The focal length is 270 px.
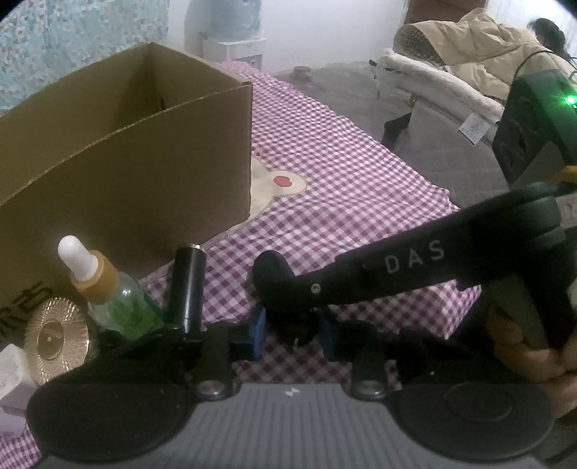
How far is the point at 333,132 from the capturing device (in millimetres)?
302

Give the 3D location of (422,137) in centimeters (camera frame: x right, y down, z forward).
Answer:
(32.9, -26.4, 57.6)

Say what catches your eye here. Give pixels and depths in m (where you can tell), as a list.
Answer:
- jacket [468, 62]: 0.437 m
- black cylinder [186, 285]: 0.153 m
- green dropper bottle [114, 300]: 0.101 m
- gold-lidded jar [54, 333]
- open cardboard box [119, 150]: 0.099 m

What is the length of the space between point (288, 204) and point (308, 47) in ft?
6.117

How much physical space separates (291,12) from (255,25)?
441 millimetres

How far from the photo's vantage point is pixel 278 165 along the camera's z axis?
253 millimetres

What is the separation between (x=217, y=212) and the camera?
0.178m

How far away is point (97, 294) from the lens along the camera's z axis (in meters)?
0.091

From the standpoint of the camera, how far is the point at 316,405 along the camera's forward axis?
55 millimetres

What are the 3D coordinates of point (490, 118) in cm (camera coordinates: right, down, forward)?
(39.5, -24.8, 38.3)

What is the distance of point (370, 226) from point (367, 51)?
2.463 m

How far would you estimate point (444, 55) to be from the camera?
1.520ft

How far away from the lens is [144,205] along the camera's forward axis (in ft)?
0.432

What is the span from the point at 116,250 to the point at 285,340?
0.374ft

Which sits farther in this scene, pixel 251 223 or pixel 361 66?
pixel 361 66

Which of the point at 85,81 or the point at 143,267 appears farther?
the point at 85,81

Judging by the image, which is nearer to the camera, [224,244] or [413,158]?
[224,244]

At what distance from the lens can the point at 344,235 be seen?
212 mm
